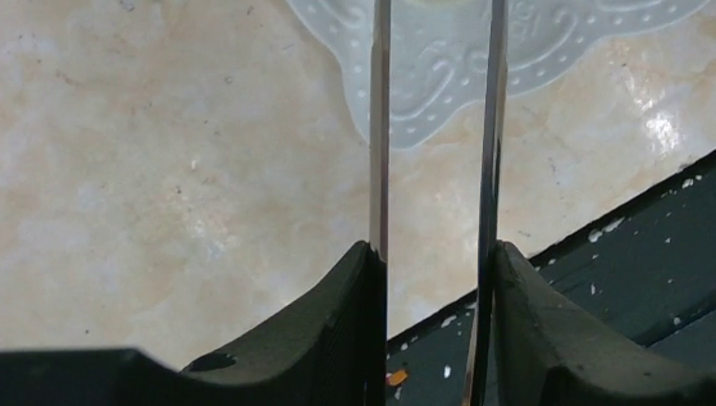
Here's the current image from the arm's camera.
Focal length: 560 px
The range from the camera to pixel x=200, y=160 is 0.241 m.
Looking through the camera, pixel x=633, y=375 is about 0.062 m away.
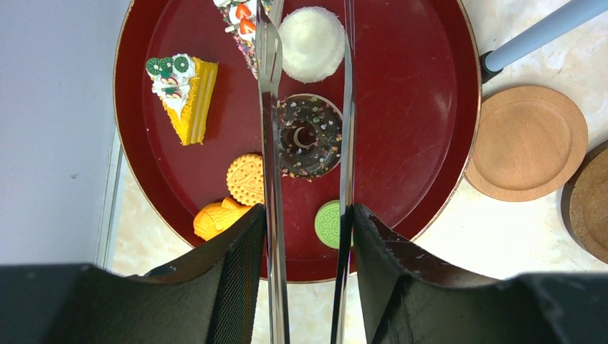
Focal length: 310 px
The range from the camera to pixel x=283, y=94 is 0.268 m.
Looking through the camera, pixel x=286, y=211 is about 0.289 m away.
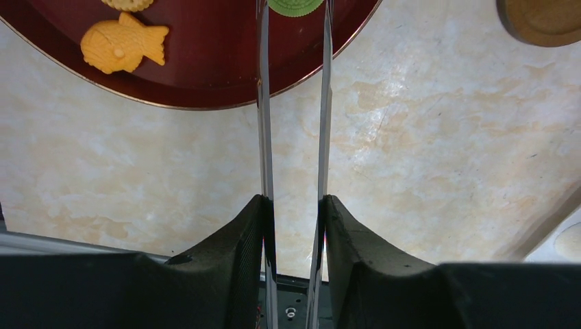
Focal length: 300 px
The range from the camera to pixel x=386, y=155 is 0.295 m.
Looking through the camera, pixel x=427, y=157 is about 0.299 m away.
